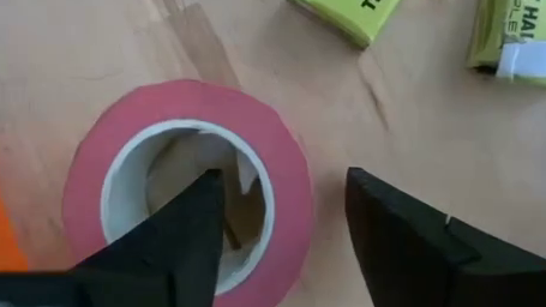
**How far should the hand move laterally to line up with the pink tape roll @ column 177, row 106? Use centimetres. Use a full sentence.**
The horizontal offset in the image from the tool tip to the pink tape roll @ column 177, row 106 is 3.0 centimeters to the left.

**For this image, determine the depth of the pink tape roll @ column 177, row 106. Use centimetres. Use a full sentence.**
From the viewpoint of this photo, the pink tape roll @ column 177, row 106 is 9.5 centimeters away.

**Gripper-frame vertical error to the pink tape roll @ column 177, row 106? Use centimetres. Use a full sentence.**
In the gripper frame, the vertical correction needed to align with the pink tape roll @ column 177, row 106 is 2.7 centimeters up.

